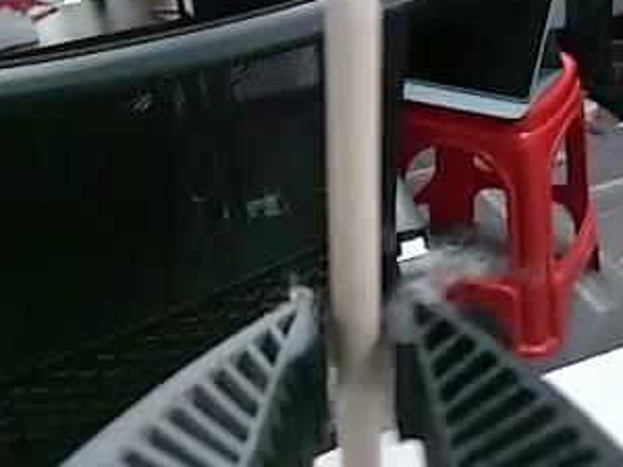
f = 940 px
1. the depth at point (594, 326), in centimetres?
I'd estimate 154.6 cm.
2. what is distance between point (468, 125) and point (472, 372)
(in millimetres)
It comes to 1297 mm.
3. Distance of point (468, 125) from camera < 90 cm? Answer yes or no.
no
